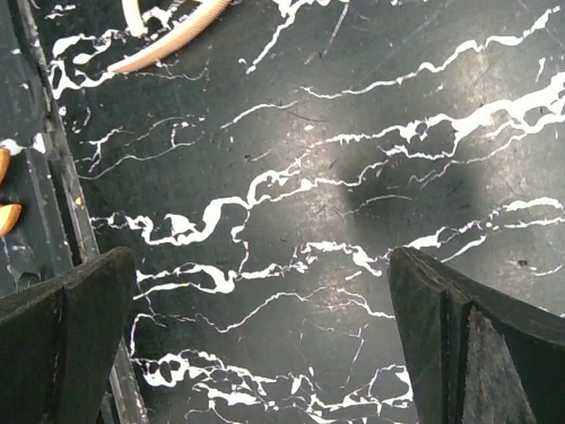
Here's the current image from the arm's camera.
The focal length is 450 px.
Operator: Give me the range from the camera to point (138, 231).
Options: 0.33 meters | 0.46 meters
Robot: 0.33 meters
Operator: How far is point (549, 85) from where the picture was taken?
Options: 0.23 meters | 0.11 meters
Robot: 0.23 meters
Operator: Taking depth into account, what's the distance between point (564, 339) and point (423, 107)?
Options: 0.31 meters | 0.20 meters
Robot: 0.20 meters
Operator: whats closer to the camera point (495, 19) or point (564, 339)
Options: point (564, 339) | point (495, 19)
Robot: point (564, 339)
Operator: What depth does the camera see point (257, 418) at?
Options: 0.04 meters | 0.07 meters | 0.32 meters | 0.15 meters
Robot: 0.32 meters
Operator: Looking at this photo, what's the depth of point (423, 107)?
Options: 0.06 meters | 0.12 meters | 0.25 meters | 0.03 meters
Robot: 0.25 meters
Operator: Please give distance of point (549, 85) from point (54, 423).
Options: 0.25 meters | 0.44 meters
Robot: 0.25 meters
